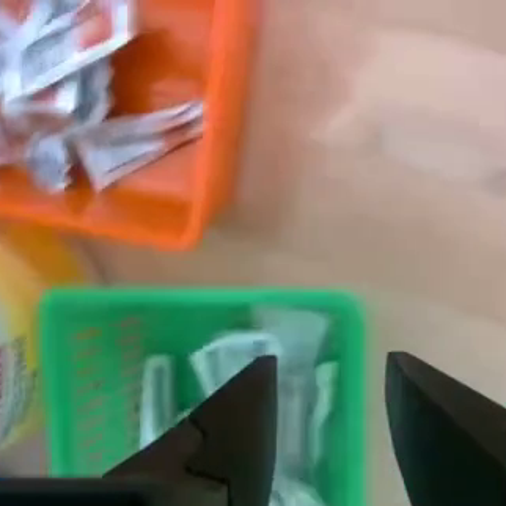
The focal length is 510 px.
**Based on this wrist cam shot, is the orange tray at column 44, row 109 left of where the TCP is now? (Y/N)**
Y.

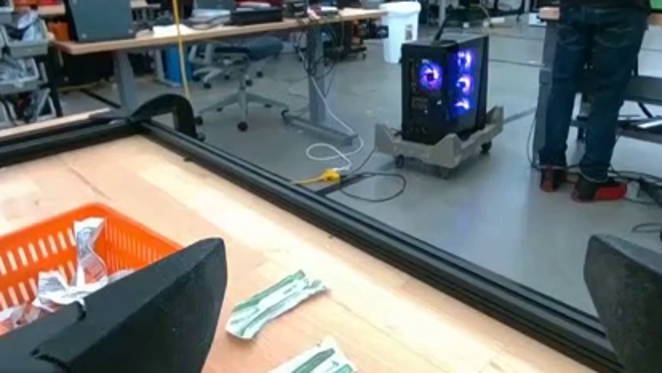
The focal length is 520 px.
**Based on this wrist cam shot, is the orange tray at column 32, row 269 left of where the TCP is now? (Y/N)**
Y.

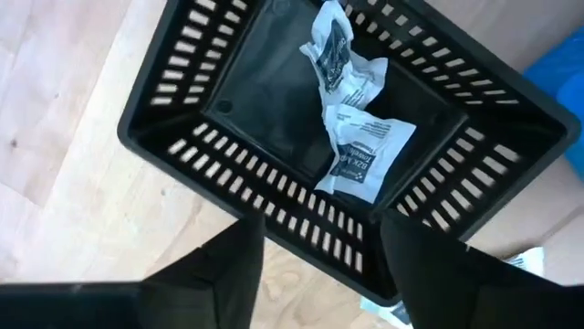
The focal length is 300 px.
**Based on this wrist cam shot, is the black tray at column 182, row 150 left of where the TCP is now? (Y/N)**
Y.

